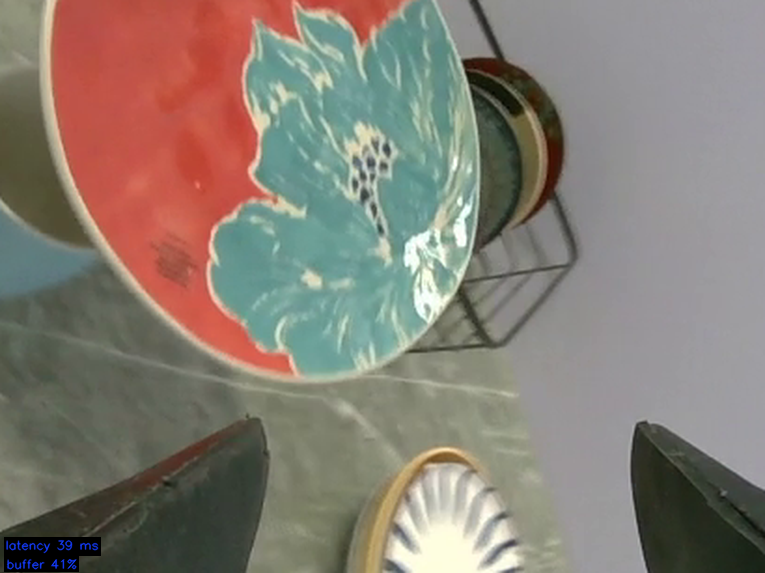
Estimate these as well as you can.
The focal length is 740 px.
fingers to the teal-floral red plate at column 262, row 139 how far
20.5 centimetres
